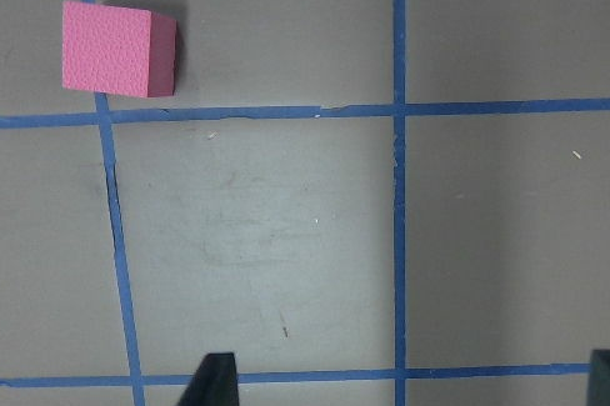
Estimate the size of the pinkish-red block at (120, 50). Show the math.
Actual span ≈ 7.8 cm
Edges: (62, 44), (174, 57)
Apparent span = sqrt((174 - 62)^2 + (57 - 44)^2) = 113 px
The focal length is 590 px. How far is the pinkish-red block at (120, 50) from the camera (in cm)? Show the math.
Depth = focal length * actual span / apparent span = 590 * 7.8 / 113 = 40.7 cm
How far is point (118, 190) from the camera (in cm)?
49.4
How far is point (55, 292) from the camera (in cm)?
51.6
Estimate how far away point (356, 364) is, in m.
0.538
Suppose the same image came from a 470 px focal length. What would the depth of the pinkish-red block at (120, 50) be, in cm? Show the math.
Depth = focal length * actual span / apparent span = 470 * 7.8 / 113 = 32.4 cm
